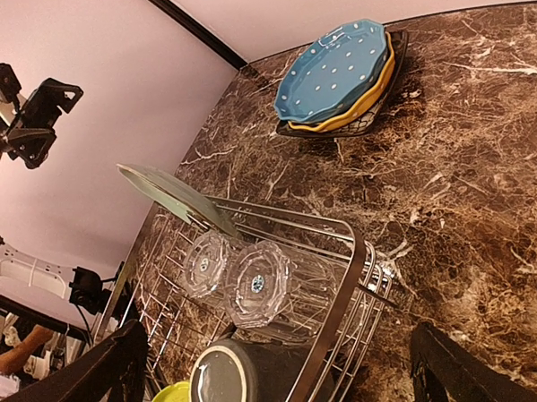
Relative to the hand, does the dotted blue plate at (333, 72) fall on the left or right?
Confirmed: right.

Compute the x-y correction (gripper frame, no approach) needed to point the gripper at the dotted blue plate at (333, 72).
Move 7.6 centimeters to the right and 5.8 centimeters up.

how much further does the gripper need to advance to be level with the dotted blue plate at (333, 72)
37.6 centimeters from the fingertips.

